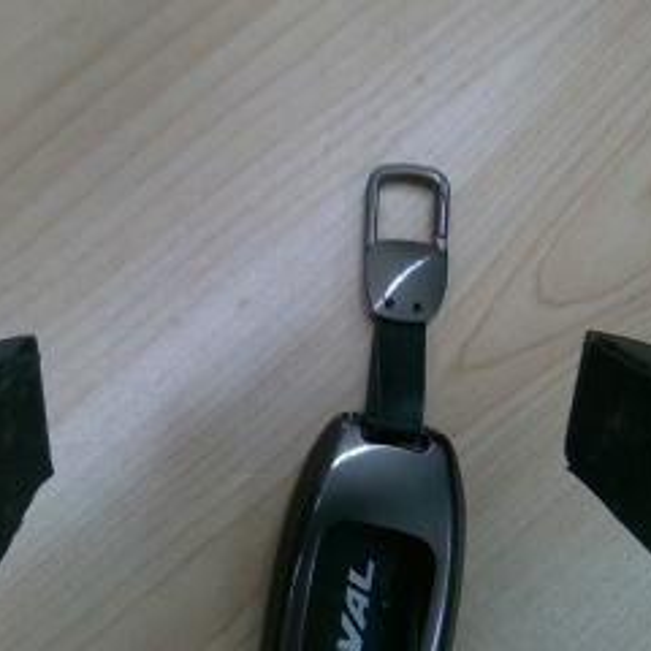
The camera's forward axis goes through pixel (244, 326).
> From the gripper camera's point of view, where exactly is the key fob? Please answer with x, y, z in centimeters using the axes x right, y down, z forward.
(2.9, 5.3, 13.3)
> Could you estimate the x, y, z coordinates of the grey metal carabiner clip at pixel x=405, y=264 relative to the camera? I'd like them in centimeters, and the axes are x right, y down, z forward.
(4.0, -1.5, 14.7)
